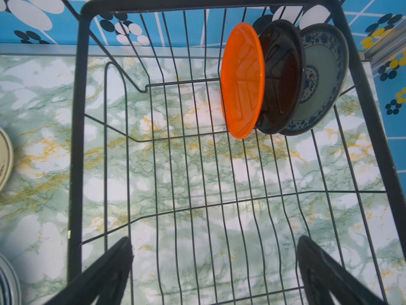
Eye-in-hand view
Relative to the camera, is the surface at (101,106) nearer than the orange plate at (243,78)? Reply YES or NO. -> NO.
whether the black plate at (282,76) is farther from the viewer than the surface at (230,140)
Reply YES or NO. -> NO.
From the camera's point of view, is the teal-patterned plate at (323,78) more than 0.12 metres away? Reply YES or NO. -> YES.
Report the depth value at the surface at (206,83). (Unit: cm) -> 33.9 centimetres.
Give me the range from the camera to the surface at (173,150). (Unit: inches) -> 12.5 inches.
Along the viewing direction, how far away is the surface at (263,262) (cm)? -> 28.9 centimetres.
